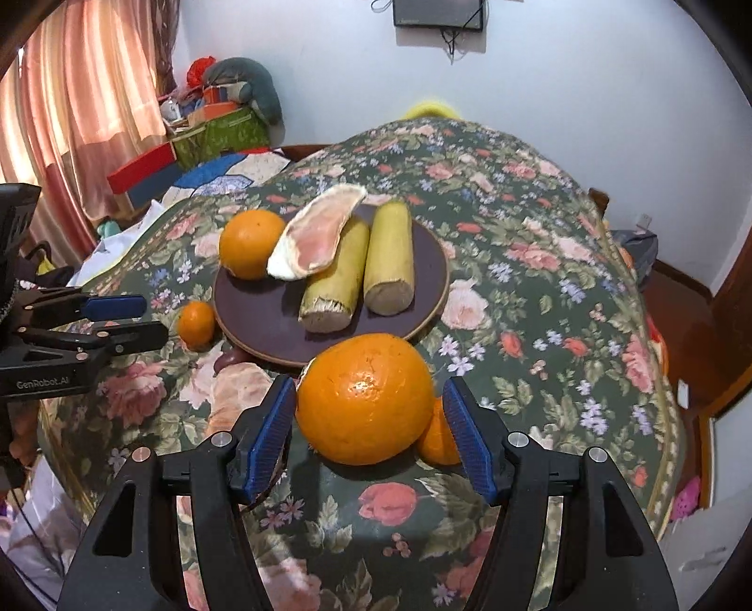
**The large orange — how wide is it in reality, in centimeters?**
6.2 cm

**Which sits closer to the camera, the large orange or the small tangerine, in this frame?**
the large orange

**Work out how far the dark round plate is from the camera's viewpoint. [centimeters]**
21.5 cm

